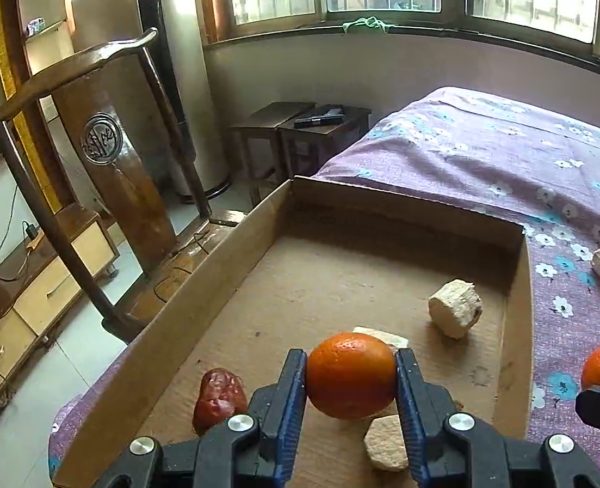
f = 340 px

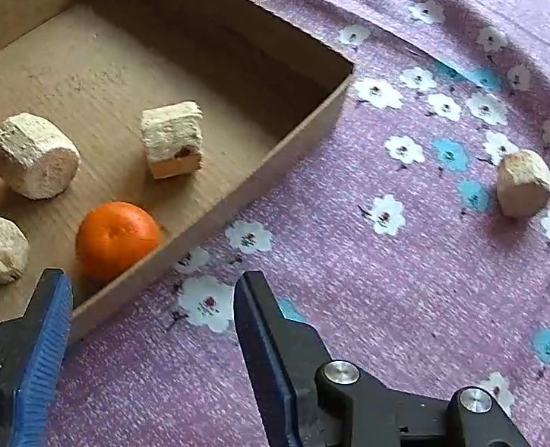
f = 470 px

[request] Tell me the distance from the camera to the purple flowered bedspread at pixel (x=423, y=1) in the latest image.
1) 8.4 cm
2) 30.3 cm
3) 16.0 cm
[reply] 2
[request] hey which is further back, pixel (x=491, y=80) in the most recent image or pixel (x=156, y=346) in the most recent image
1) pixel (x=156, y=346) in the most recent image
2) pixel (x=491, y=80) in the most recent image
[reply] 2
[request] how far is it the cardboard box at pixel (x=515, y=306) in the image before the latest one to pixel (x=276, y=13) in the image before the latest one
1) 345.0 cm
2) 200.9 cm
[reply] 2
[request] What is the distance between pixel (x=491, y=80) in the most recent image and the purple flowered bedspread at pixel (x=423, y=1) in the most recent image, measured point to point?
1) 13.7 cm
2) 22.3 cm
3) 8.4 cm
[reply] 3
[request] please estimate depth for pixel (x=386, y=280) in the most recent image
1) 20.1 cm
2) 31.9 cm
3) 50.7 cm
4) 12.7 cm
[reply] 1
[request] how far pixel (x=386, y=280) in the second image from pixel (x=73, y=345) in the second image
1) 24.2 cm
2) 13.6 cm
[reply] 2
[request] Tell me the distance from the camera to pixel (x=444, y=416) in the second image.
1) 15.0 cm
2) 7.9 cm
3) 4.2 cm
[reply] 2
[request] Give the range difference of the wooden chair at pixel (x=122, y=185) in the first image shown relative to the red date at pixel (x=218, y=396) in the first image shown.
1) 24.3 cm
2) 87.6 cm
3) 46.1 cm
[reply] 3
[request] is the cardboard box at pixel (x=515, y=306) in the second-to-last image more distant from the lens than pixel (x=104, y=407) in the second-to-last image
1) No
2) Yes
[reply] 2
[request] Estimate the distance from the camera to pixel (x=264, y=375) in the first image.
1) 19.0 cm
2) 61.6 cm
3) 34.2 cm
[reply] 1
